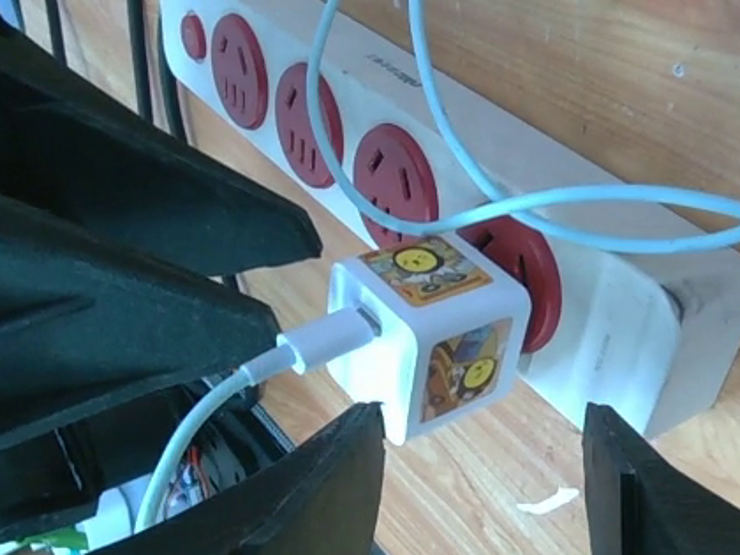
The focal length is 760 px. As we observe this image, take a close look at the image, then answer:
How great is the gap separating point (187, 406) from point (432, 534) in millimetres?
233

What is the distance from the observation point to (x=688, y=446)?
0.178m

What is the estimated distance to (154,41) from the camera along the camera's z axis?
407mm

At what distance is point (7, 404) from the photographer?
0.173m

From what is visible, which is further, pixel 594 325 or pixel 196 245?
pixel 196 245

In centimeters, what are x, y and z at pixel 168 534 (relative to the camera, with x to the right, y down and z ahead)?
(-2.2, 2.8, 8.7)

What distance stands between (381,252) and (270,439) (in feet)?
0.970

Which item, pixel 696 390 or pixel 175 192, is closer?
pixel 696 390

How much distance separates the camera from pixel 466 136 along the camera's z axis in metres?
0.189

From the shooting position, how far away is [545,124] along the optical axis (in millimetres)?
194

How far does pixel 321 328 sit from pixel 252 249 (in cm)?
3.7

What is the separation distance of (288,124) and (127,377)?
0.106 metres

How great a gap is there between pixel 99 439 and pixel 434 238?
1.165 ft

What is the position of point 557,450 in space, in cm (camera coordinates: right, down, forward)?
(5.7, 5.3, 22.3)

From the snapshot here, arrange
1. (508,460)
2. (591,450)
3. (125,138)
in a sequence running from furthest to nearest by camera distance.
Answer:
1. (508,460)
2. (125,138)
3. (591,450)

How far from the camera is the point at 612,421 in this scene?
0.122m

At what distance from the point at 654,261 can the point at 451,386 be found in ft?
0.163

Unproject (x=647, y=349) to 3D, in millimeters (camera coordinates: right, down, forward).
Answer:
(56, 15, 146)

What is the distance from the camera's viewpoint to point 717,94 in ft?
0.490

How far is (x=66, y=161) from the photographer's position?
17.9 cm

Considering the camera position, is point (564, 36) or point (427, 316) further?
point (564, 36)

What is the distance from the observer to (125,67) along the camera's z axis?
1.496 feet

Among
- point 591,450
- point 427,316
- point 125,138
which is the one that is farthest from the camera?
point 125,138
